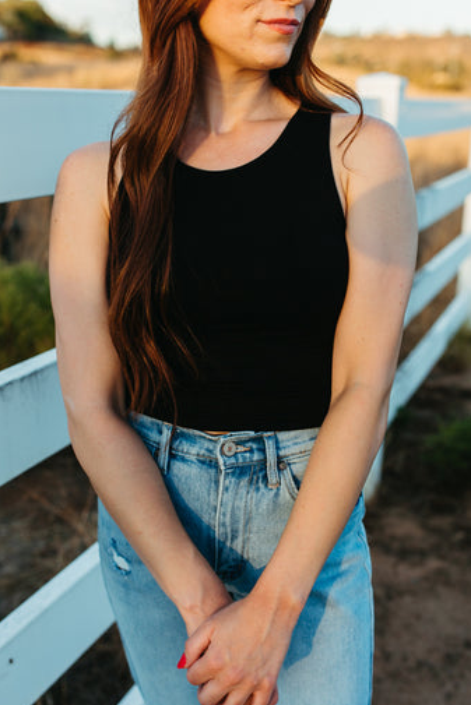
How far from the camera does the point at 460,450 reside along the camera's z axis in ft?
11.4

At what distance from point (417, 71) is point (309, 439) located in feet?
123

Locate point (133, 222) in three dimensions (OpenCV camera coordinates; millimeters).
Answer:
(-167, -212, 1198)

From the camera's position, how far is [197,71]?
4.50 feet

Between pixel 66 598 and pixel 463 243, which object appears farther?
pixel 463 243

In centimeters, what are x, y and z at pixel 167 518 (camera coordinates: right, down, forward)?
(-11, 27, 117)

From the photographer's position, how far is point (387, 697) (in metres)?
2.31

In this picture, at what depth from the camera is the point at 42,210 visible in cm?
497

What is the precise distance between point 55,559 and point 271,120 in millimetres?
2058

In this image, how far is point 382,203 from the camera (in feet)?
3.75

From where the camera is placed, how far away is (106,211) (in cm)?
122

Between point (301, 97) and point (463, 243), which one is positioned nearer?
point (301, 97)

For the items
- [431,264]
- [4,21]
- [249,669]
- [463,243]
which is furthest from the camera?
[4,21]

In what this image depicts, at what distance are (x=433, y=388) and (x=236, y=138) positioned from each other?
3.66 metres

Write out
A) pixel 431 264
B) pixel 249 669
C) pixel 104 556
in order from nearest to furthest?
1. pixel 249 669
2. pixel 104 556
3. pixel 431 264

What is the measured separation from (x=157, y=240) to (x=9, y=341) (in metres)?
2.62

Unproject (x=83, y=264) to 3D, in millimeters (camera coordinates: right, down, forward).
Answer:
(-249, -144, 1201)

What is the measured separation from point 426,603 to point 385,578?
20 cm

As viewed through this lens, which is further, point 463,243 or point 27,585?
point 463,243

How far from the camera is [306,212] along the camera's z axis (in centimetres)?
117

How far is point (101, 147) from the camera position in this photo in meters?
1.26

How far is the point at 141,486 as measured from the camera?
118 cm

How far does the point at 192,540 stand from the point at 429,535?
219 centimetres
